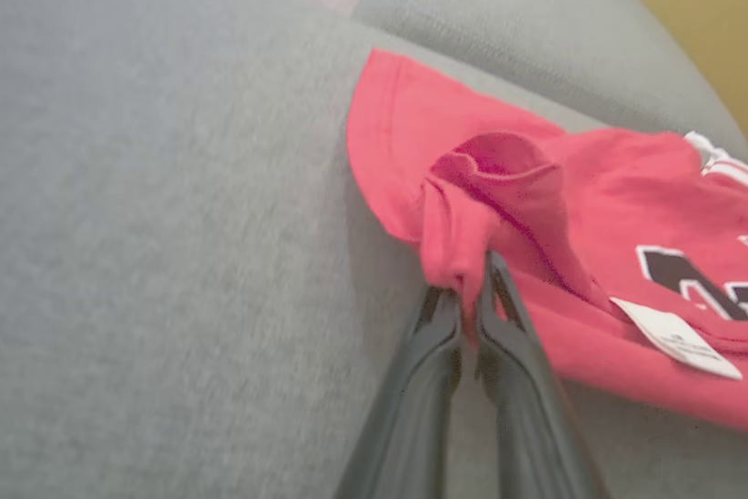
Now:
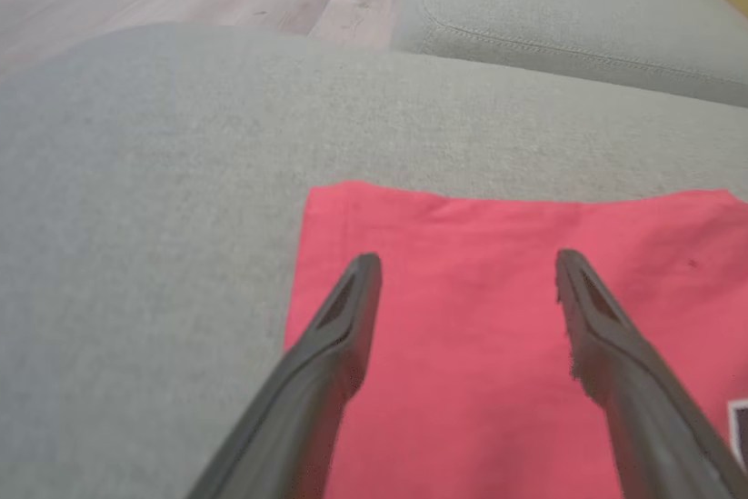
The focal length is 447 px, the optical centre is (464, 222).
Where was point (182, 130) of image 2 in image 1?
[56, 50]
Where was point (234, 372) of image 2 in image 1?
[35, 408]
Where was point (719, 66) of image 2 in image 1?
[676, 118]
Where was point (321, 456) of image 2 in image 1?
on the gripper
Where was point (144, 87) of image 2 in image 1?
out of view
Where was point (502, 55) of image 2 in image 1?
[470, 57]
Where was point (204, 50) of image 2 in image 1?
out of view
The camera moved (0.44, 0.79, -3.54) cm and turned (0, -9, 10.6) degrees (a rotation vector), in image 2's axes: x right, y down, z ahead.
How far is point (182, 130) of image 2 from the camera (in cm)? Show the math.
In image 1: (56, 50)
Lens distortion: too large to triangulate
Depth by eye ≈ 22.4 cm
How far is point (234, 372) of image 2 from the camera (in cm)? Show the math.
In image 1: (35, 408)
Lens distortion: too large to triangulate
Depth by eye ≈ 14.0 cm
